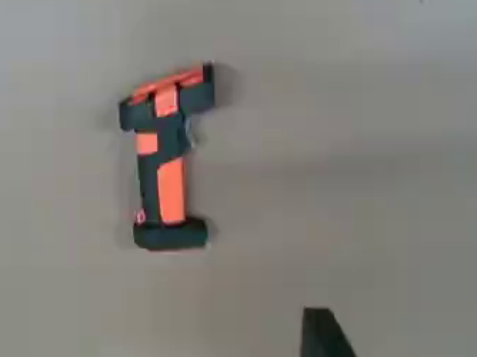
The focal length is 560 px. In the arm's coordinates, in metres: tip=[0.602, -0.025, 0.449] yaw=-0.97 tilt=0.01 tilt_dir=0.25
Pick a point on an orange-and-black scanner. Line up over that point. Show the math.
Orange-and-black scanner: pixel (160, 106)
Going straight down, the gripper lands at: (167, 141)
Error right in the picture ≈ -0.007 m
Error up in the picture ≈ 0.036 m
Picture right, in the arm's axes = (cos(yaw), sin(yaw)) = (cos(-0.97), sin(-0.97)) = (0.565, -0.825)
Picture up, in the arm's axes = (-sin(yaw), cos(yaw)) = (0.825, 0.565)
Move = error right * picture right + error up * picture up = -0.007 * (0.565, -0.825) + 0.036 * (0.825, 0.565) = (0.026, 0.026) m
Target = tip + move = (0.602, -0.025) + (0.026, 0.026) = (0.628, 0.001) m
Distance to move = sqrt(0.026^2 + 0.026^2) = 0.037 m
Lined up before the move (within 0.02 m)? 0.037 >= 0.02, so no
